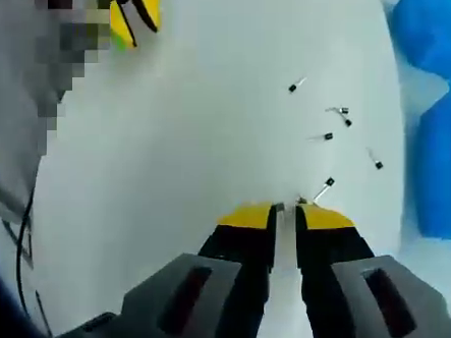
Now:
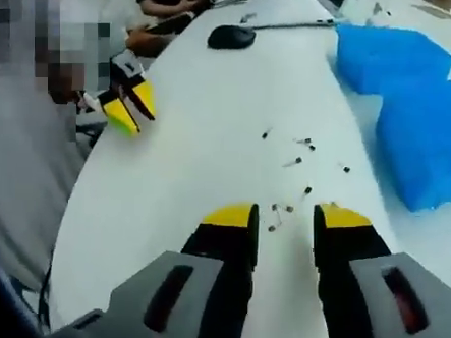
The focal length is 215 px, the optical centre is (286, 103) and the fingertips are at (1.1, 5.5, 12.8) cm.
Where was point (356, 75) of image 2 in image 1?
[415, 43]
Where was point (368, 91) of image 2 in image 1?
[427, 68]
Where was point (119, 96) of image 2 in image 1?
out of view
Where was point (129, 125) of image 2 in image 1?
[124, 37]
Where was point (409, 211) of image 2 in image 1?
[421, 233]
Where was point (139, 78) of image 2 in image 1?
out of view
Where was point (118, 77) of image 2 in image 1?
out of view
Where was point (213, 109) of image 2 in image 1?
[233, 32]
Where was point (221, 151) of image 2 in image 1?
[232, 96]
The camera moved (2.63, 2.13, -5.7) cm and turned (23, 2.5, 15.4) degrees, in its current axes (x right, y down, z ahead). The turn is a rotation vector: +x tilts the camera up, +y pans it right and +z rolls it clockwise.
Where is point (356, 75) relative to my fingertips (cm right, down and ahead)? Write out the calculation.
Same point in image 1: (415, 43)
Lens distortion: too large to triangulate
Depth by eye ≈ 26.2 cm
Right of the camera ≈ 9.0 cm
Down from the camera ≈ -3.5 cm
Offset = (right, down, depth) − fingertips = (9.0, -3.5, 26.2) − (1.1, 5.5, 12.8) = (7.9, -9.0, 13.4) cm
Is that point where the fingertips would close? no
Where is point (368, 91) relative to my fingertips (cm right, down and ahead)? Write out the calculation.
Same point in image 1: (427, 68)
Lens distortion: too large to triangulate
Depth by eye ≈ 26.3 cm
Right of the camera ≈ 10.5 cm
Down from the camera ≈ -1.6 cm
Offset = (right, down, depth) − fingertips = (10.5, -1.6, 26.3) − (1.1, 5.5, 12.8) = (9.4, -7.1, 13.5) cm
Is that point where the fingertips would close? no
